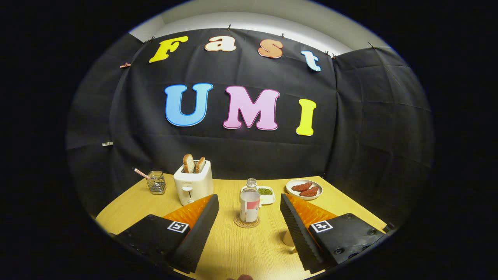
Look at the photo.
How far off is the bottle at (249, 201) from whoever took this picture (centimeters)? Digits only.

32

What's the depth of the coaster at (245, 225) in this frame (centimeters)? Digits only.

34

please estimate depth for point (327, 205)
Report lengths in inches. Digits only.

18

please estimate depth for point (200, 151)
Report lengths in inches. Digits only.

29

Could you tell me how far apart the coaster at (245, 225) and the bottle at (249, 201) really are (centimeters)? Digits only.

12

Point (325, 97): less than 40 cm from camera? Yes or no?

no

